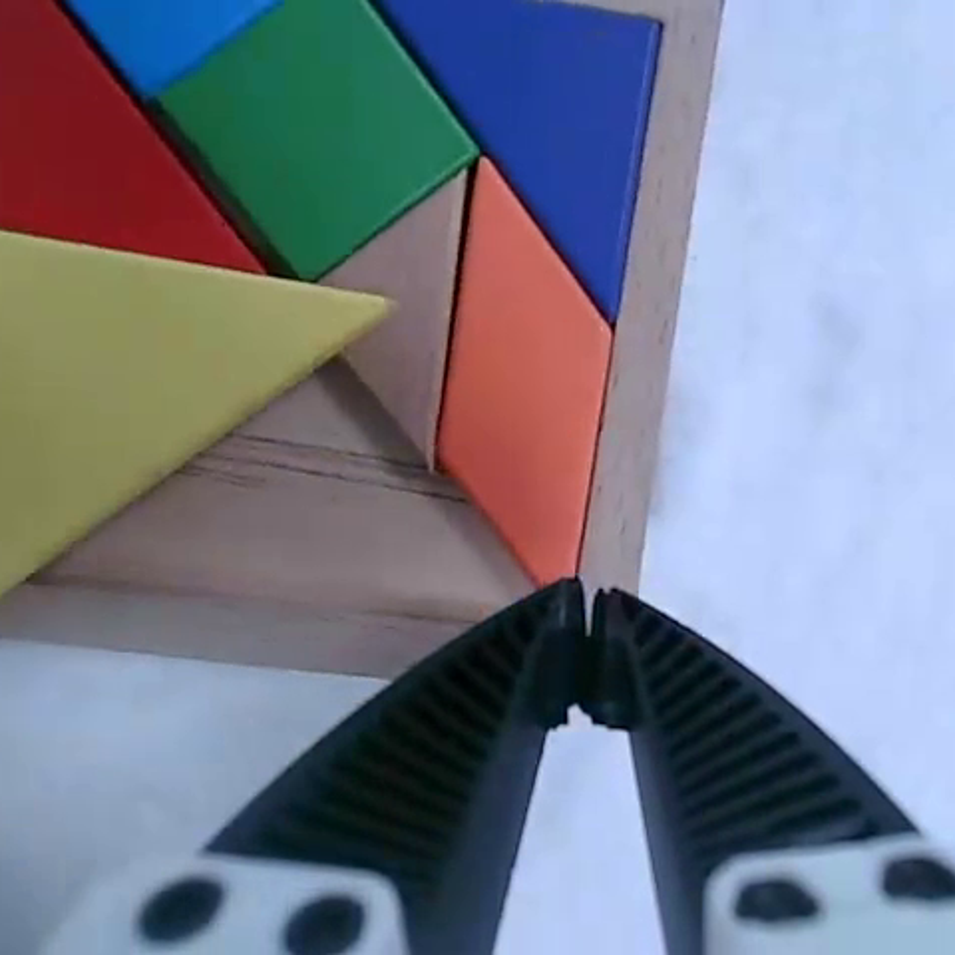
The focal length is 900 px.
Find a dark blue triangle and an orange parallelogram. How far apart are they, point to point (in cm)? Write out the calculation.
Dark blue triangle: at (548, 120), depth: about 15.3 cm
Orange parallelogram: at (526, 396), depth: about 15.7 cm
Gap in the image plane: about 4.7 cm
Depth gap = 15.7 - 15.3 = 0.4 cm
Straight-line distance = sqrt(gap in the image plane^2 + depth gap^2) = sqrt(4.7^2 + 0.4^2) = 4.7 cm
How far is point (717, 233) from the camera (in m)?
0.16
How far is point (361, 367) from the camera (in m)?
0.15
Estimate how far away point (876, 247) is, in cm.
16.7
